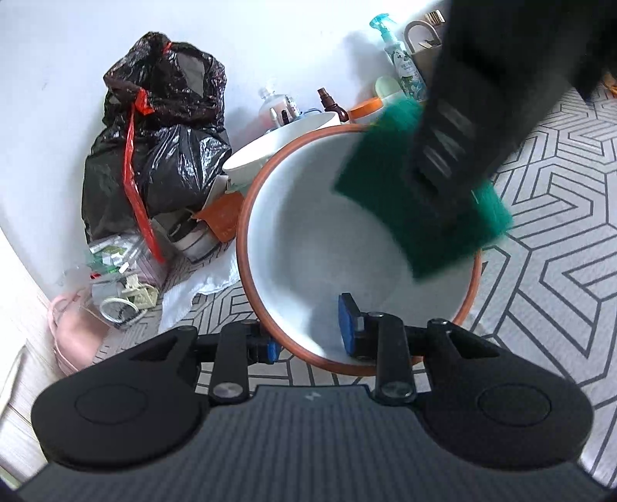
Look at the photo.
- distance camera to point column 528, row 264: 5.1in
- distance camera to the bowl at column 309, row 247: 5.7in
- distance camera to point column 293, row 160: 4.9in
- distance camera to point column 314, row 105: 20.2in
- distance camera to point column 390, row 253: 6.0in
